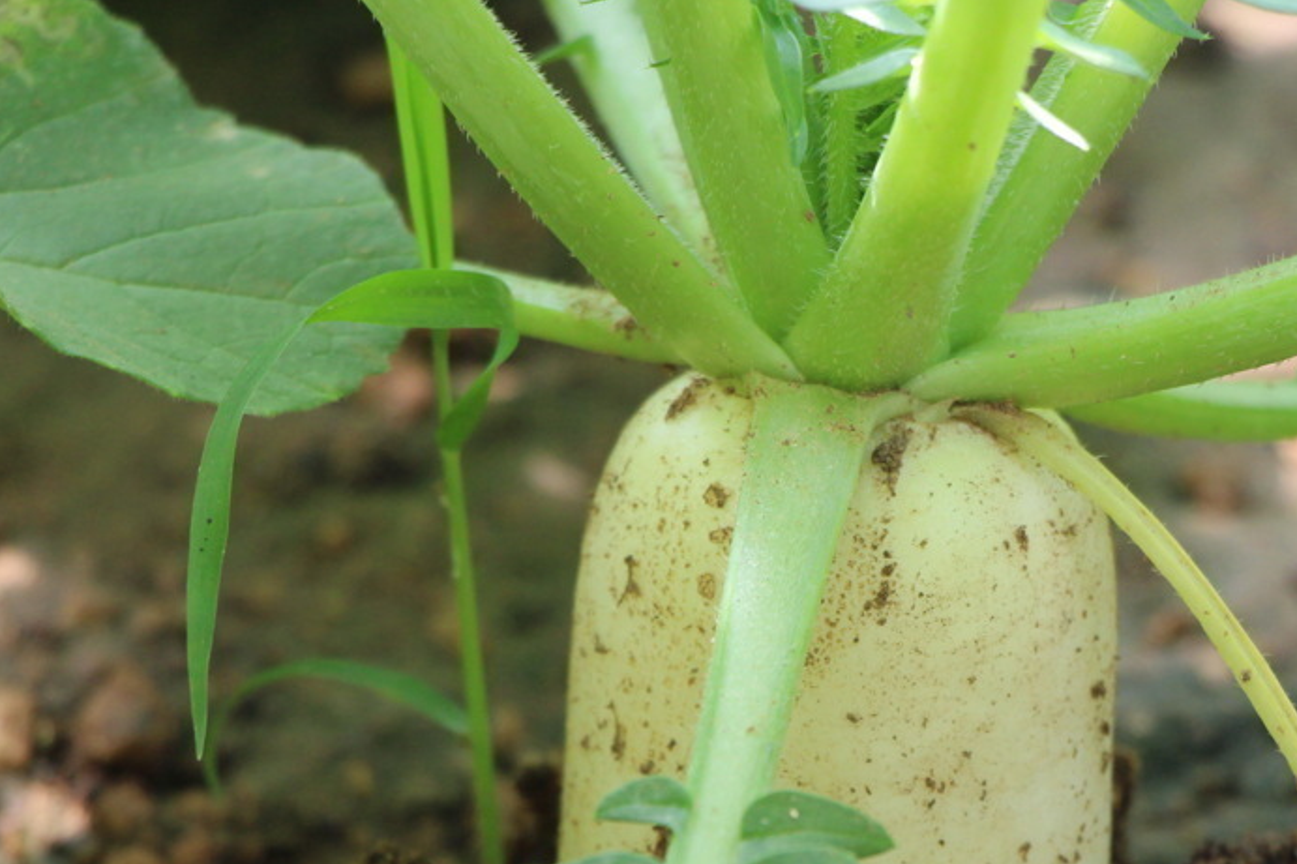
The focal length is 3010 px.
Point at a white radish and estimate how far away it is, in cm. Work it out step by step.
Position in the image: (885, 675)
Endpoints: (611, 465), (1106, 851)
Apparent span = √((1106 − 611)² + (851 − 465)²) = 628 px
Physical span ≈ 9.0 cm
Distance from the camera = focal length × physical span ÷ apparent span = 3010 × 9.0 ÷ 628 = 43.1 cm
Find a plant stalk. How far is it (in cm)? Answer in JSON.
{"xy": [754, 662], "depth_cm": 38.4}
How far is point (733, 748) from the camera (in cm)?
37.4
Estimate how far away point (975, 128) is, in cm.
38.0
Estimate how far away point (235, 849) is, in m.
0.533
